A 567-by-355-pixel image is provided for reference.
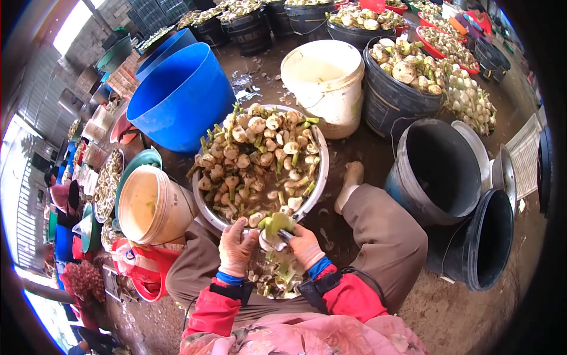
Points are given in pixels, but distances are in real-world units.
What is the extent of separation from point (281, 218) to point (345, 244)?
388 millimetres

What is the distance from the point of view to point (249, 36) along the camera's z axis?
43.75 inches

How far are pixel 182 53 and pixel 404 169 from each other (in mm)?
1290

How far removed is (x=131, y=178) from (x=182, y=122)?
1.120 ft

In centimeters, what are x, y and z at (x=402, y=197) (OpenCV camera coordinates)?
(36.6, 7.2, 43.2)

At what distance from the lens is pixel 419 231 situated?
269 millimetres

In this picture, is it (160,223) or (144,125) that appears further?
(144,125)

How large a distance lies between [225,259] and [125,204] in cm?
59.8

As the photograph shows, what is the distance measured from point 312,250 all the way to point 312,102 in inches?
19.35

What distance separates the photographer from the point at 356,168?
69.9 centimetres

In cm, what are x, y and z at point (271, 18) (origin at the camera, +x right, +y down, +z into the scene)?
(-4.8, -150.9, 129.3)

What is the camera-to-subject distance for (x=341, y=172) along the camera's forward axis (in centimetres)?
77.4

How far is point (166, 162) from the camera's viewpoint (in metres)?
1.106

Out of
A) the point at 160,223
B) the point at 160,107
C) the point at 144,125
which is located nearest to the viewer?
the point at 160,223

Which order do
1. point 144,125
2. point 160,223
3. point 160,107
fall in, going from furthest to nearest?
1. point 144,125
2. point 160,107
3. point 160,223

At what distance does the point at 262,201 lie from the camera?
657 millimetres

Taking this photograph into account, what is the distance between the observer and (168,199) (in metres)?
0.543

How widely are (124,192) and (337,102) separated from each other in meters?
0.942

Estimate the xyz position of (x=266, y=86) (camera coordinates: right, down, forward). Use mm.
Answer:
(-68, -577, 1112)

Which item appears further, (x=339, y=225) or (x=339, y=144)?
(x=339, y=144)

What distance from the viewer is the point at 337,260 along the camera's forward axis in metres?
0.597

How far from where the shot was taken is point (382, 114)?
62.3cm
